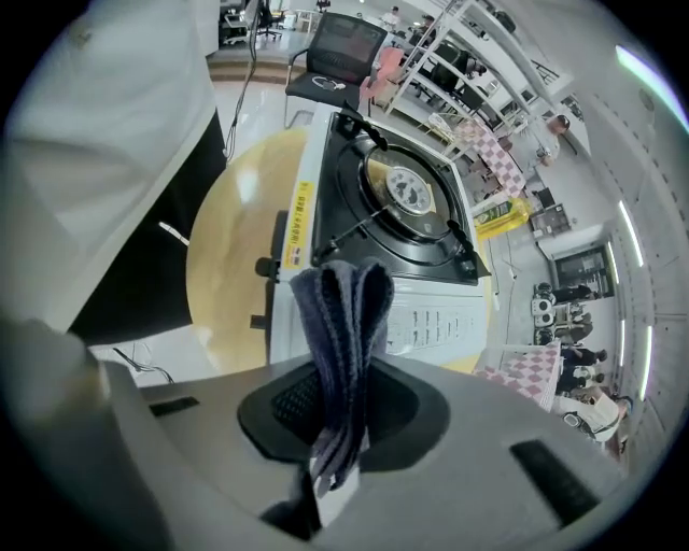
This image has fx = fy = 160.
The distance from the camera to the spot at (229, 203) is 18 cm.
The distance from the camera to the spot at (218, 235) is 17 cm.
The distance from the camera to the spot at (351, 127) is 13 cm.
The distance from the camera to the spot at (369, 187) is 13 cm.
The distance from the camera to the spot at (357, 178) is 13 cm.
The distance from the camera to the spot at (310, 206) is 11 cm.
